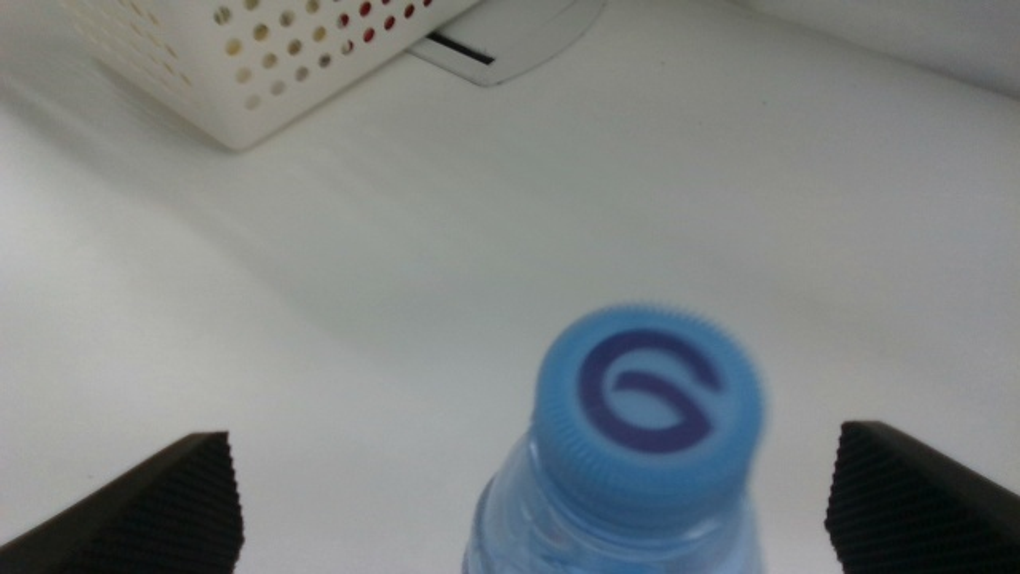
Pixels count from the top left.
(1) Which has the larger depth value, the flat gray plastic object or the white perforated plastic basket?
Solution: flat gray plastic object
